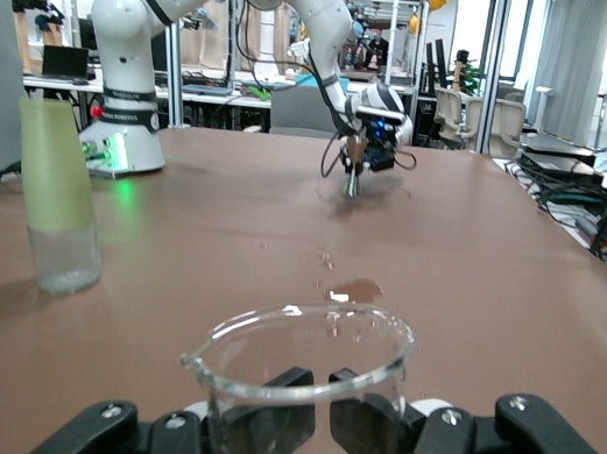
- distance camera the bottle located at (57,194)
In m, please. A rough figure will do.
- It's 0.52m away.
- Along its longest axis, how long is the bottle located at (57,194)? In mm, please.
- 237mm or so.
